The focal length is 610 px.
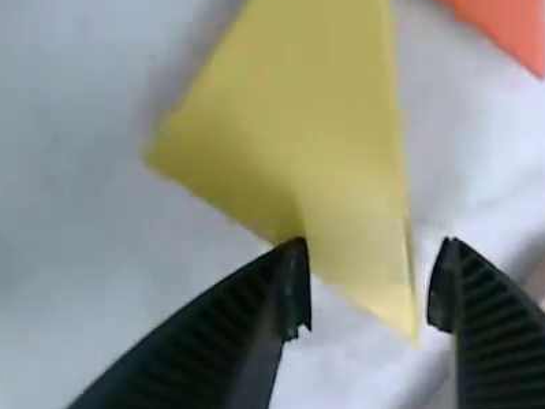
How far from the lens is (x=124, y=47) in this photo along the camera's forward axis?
0.108 m

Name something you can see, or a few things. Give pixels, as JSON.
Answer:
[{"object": "yellow triangle", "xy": [298, 121]}]

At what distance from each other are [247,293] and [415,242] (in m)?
0.036

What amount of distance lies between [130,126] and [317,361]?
0.066m

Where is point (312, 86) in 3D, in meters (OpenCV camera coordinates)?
(0.007, -0.021, 0.109)

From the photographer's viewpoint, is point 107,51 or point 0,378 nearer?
point 107,51

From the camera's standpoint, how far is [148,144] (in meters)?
0.118

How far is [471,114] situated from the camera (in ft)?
0.348

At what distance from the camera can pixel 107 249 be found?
0.423 ft

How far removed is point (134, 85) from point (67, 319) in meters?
0.057

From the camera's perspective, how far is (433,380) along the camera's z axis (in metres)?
0.137

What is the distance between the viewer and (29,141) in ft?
0.390

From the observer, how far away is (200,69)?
11.0 cm

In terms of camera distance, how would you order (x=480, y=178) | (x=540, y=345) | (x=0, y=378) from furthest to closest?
1. (x=0, y=378)
2. (x=480, y=178)
3. (x=540, y=345)

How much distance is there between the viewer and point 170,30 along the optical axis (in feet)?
0.346

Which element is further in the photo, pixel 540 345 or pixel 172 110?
pixel 172 110

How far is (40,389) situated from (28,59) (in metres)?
0.079

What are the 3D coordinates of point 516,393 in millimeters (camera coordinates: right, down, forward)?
(33, 26, 83)
